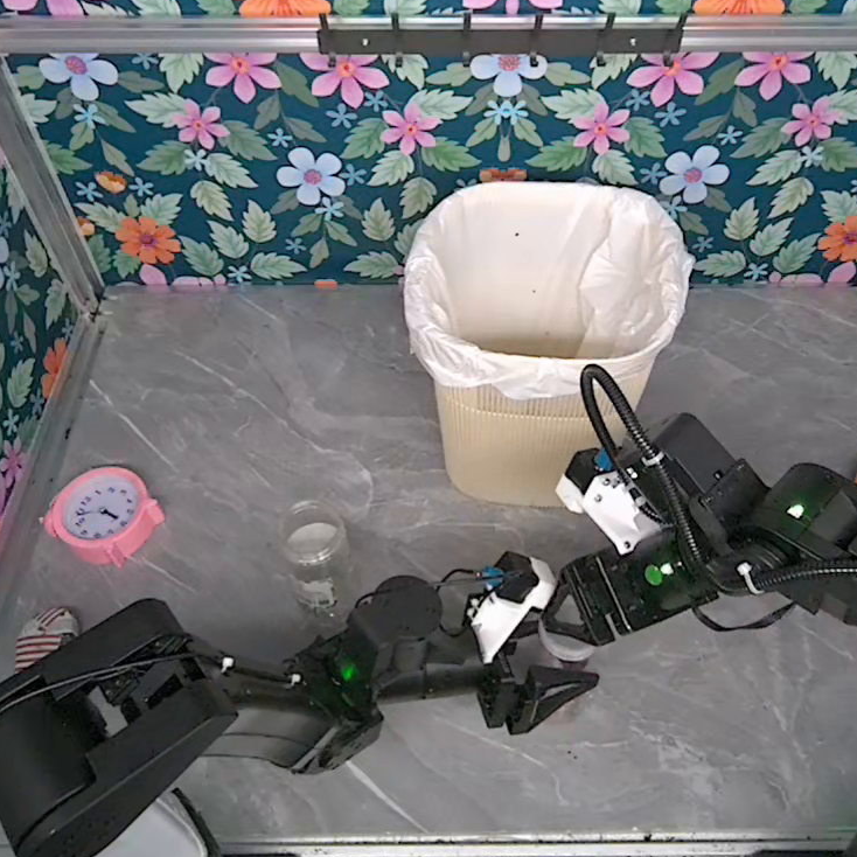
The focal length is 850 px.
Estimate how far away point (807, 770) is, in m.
0.823
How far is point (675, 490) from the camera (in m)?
0.595
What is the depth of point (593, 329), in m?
0.952
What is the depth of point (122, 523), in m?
0.960
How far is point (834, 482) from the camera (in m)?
0.547
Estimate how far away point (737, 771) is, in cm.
82.3
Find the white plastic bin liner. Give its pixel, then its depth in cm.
(540, 290), 98.4 cm
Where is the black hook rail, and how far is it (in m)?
(332, 39), 0.930 m
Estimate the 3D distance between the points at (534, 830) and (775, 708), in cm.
27.2
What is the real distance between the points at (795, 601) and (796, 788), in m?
0.394
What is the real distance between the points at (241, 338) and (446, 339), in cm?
49.3
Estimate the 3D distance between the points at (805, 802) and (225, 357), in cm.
84.2
